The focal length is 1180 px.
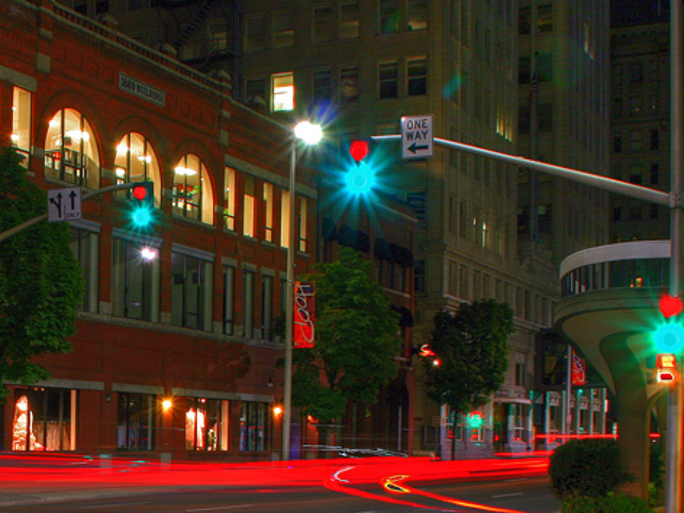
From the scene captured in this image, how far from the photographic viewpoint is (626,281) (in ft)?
85.6

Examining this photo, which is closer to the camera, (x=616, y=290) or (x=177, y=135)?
(x=616, y=290)

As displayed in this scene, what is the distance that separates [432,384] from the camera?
69931mm

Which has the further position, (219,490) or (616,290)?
(219,490)

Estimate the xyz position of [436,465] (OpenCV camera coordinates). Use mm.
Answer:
(4294, 9483, 53259)

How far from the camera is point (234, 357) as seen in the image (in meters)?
53.6

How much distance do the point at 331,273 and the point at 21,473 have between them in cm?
2258

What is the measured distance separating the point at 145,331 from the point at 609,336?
24.4 m

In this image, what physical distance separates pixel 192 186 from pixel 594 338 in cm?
2665

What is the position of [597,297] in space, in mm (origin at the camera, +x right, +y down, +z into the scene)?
(5630, 912, 26090)

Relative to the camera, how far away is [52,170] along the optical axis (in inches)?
1698

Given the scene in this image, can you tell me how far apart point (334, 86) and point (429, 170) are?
871cm

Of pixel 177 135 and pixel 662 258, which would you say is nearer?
pixel 662 258

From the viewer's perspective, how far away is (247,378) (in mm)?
54455

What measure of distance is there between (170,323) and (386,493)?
736 inches

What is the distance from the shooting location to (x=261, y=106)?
5902 centimetres

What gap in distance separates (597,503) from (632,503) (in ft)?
2.56

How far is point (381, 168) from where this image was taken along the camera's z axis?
7761cm

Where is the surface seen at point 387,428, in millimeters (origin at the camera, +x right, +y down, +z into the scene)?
(2771, 10439, 71424)

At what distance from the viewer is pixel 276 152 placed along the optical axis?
2287 inches

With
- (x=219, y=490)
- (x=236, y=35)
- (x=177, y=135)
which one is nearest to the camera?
(x=219, y=490)

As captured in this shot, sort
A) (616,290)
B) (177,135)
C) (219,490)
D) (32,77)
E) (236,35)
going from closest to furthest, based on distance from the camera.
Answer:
(616,290) < (219,490) < (32,77) < (177,135) < (236,35)

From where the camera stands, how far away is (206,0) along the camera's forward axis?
75381 millimetres
